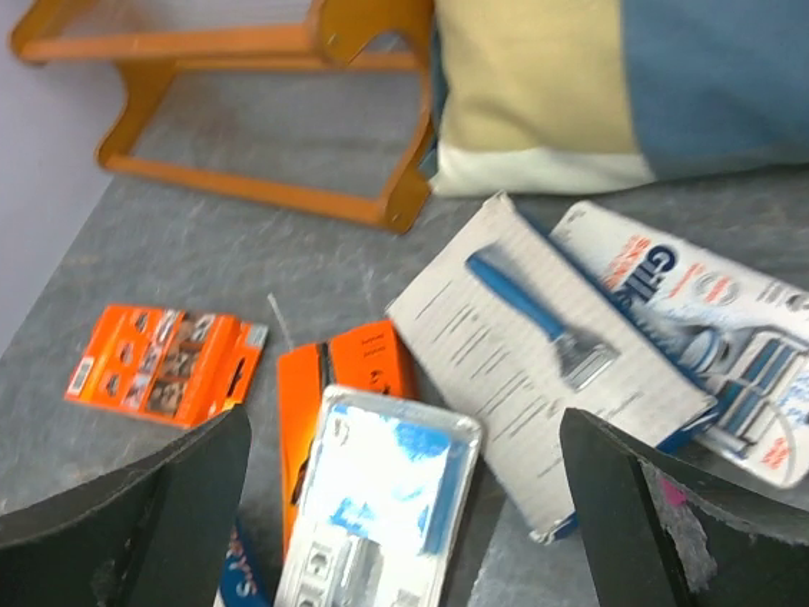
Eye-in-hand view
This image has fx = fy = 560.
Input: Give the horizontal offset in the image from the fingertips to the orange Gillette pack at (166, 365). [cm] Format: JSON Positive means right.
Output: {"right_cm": -20.8}
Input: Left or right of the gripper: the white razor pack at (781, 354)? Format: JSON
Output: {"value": "right"}
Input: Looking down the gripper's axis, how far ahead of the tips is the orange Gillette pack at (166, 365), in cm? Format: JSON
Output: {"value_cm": 21.9}
